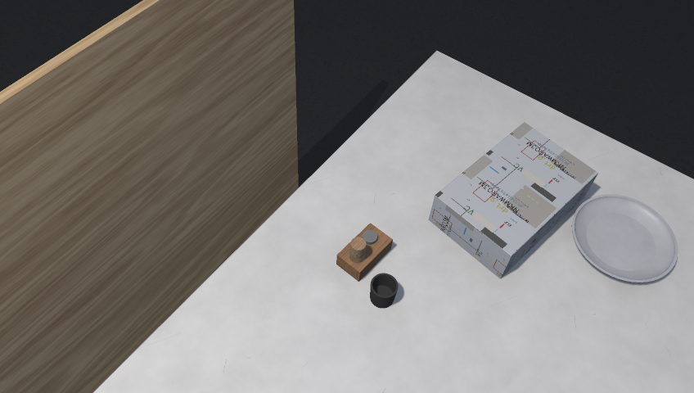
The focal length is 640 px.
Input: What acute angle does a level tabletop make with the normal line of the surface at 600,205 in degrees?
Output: 65°.
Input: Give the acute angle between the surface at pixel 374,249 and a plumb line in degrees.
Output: 89°.
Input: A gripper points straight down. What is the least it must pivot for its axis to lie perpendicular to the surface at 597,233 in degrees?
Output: 0°.
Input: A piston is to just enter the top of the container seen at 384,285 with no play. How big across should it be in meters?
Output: 0.03 m.
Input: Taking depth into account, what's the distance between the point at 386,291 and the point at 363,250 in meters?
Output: 0.07 m.
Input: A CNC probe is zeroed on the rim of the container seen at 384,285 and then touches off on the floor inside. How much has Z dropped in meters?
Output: 0.03 m.
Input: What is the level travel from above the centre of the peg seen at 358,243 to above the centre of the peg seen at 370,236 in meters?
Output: 0.04 m.
